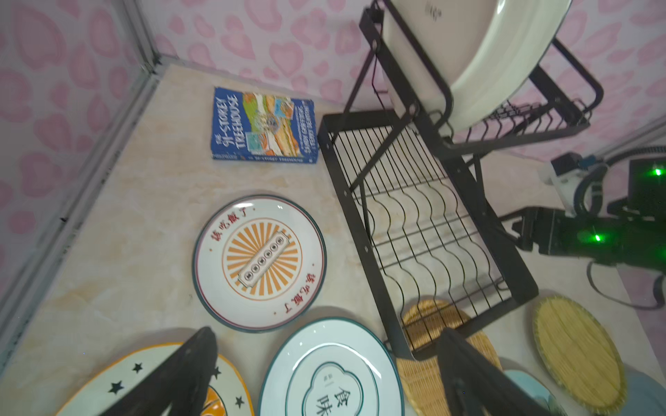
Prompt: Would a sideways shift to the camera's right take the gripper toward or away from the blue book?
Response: away from

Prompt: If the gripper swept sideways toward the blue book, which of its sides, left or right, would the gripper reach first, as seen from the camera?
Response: right

